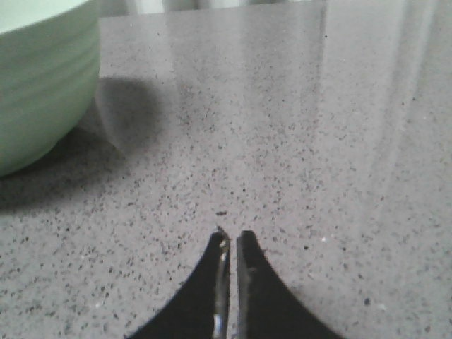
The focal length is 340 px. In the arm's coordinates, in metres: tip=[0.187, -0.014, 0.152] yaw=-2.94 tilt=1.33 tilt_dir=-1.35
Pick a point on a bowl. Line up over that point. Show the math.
Bowl: pixel (49, 37)
Going straight down, the gripper lands at: (241, 323)
Gap right in the picture ≈ -0.084 m
Gap up in the picture ≈ 0.106 m
Picture right, in the arm's axes = (cos(yaw), sin(yaw)) = (cos(-2.94), sin(-2.94)) = (-0.980, -0.200)
Picture up, in the arm's axes = (-sin(yaw), cos(yaw)) = (0.200, -0.980)
Move = gap right × picture right + gap up × picture up = -0.084 × (-0.980, -0.200) + 0.106 × (0.200, -0.980) = (0.104, -0.087) m
New position = tip + move = (0.187, -0.014) + (0.104, -0.087) = (0.291, -0.101) m
Distance to move = √(0.104² + (-0.087)²) = 0.136 m
Lined up before moving (within 0.02 m)? 0.136 ≥ 0.02, so no
